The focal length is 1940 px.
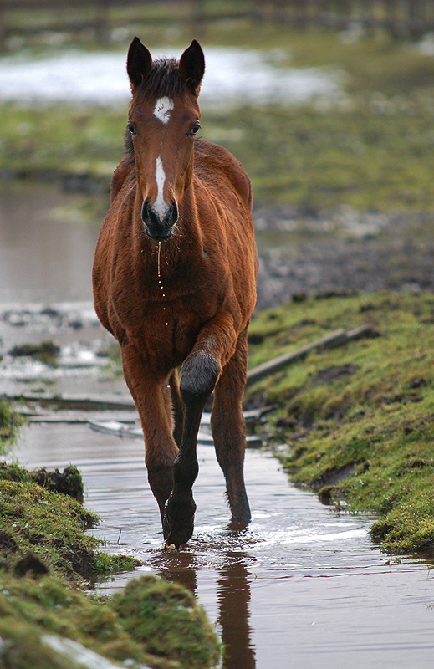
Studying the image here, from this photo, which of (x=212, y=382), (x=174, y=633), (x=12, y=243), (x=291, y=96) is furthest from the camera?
(x=291, y=96)

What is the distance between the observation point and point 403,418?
49.8 ft

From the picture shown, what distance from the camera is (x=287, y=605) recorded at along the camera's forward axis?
970cm

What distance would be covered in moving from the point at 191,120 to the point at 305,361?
9.81 meters

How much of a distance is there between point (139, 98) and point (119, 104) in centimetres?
6655

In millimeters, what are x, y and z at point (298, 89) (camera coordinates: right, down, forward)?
(3161, -9531, 75750)

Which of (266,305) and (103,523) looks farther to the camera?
(266,305)

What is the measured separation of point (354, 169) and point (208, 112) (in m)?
16.3

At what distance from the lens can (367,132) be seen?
61000 mm

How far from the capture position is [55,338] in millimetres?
25625

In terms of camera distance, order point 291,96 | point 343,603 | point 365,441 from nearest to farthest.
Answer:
point 343,603 < point 365,441 < point 291,96

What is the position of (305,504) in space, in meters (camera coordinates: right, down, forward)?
(0.62, 1.20, 13.70)

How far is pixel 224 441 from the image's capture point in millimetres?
13945

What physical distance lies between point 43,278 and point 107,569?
76.8 ft

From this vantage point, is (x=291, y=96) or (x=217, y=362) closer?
(x=217, y=362)

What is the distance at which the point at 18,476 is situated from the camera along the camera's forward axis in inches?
524

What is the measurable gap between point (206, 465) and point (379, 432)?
166 centimetres

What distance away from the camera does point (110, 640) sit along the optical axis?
23.9ft

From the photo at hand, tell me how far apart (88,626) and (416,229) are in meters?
32.5

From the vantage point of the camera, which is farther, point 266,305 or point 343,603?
point 266,305

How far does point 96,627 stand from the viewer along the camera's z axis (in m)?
7.40

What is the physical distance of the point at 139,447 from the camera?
55.4 feet

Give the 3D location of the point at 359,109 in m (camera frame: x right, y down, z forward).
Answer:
(4.92, -7.77, 67.25)
